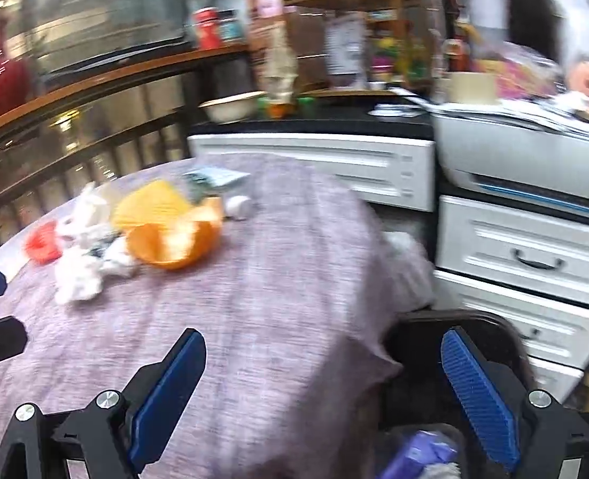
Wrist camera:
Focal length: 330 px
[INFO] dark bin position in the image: (431, 434)
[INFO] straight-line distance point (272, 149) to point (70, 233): 56.2 cm
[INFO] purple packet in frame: yes
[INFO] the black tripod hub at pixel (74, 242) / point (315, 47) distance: not in the image
